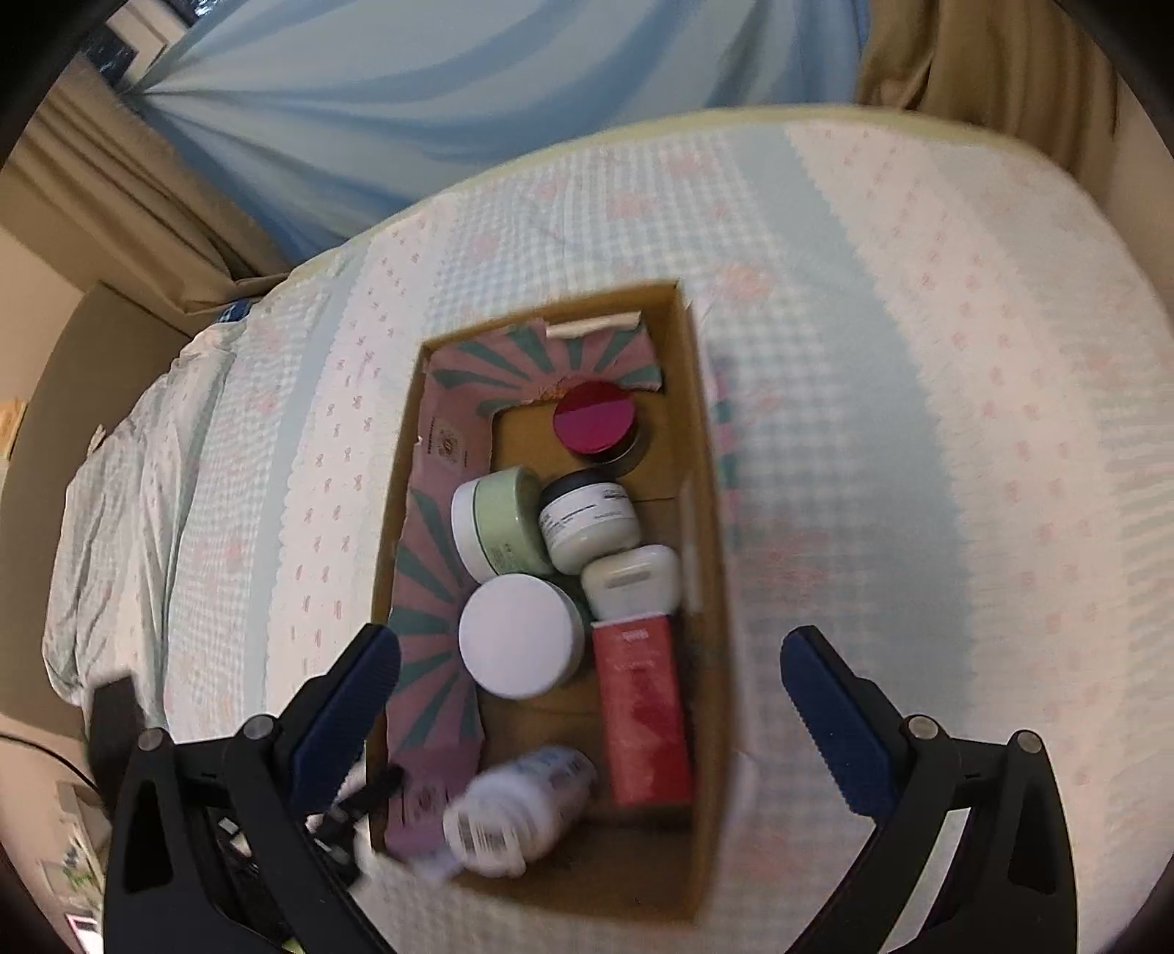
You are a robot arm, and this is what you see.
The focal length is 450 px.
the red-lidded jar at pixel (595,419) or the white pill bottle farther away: the red-lidded jar
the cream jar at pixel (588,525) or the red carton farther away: the cream jar
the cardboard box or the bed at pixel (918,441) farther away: the bed
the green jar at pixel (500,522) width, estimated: 49 millimetres
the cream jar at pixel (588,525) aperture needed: 52 millimetres
